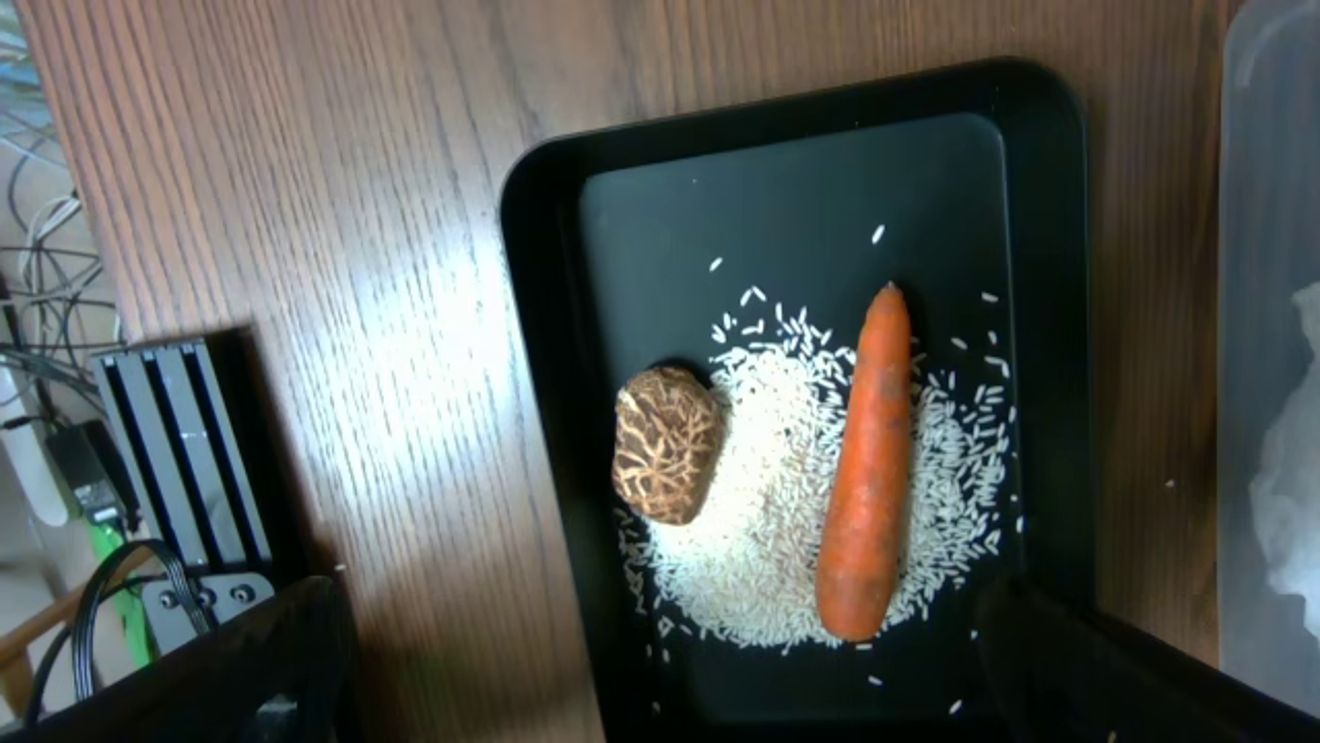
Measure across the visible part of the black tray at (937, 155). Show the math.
Actual size ≈ 18.9 cm
Edges: (554, 474), (1088, 380)
Size in pixels = √((1088 − 554)² + (474 − 380)²) = 542 px
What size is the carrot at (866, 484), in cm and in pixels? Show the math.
Actual size ≈ 13.7 cm
Edges: (849, 640), (890, 286)
Size in pixels = √((890 − 849)² + (640 − 286)²) = 356 px
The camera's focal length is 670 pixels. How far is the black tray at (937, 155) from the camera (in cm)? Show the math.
Depth = focal length × actual size ÷ size in pixels = 670 × 18.9 ÷ 542 = 23.4 cm
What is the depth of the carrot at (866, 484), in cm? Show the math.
Depth = focal length × actual size ÷ size in pixels = 670 × 13.7 ÷ 356 = 25.8 cm
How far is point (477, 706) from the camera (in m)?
0.330
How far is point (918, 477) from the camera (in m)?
0.268
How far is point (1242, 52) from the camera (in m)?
0.221
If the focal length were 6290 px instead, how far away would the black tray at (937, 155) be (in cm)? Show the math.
Depth = focal length × actual size ÷ size in pixels = 6290 × 18.9 ÷ 542 = 219.3 cm
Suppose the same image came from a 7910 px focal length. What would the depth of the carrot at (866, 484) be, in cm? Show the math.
Depth = focal length × actual size ÷ size in pixels = 7910 × 13.7 ÷ 356 = 304.4 cm
